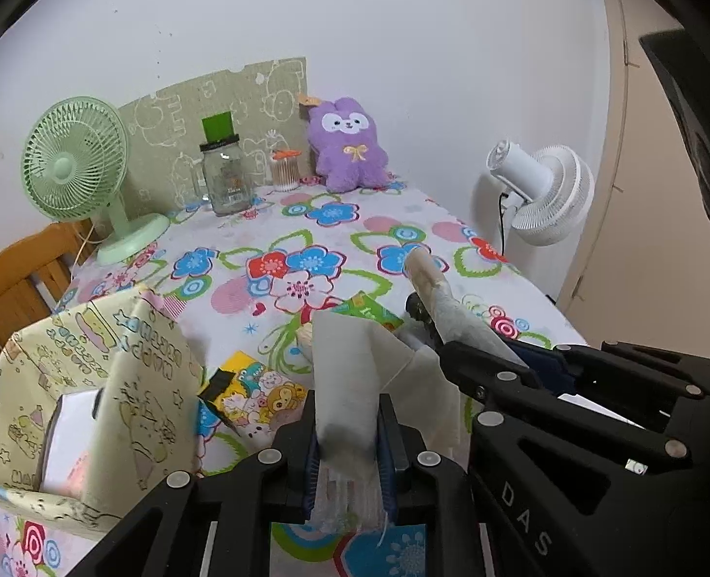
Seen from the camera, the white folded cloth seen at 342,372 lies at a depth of 4.2 in.
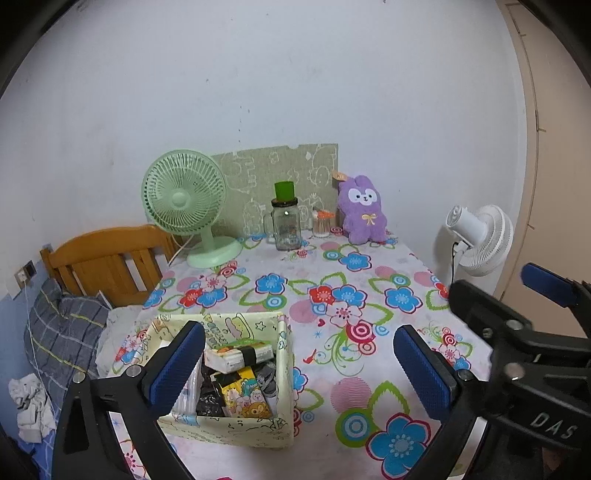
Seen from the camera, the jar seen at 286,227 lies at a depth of 24.1 in.
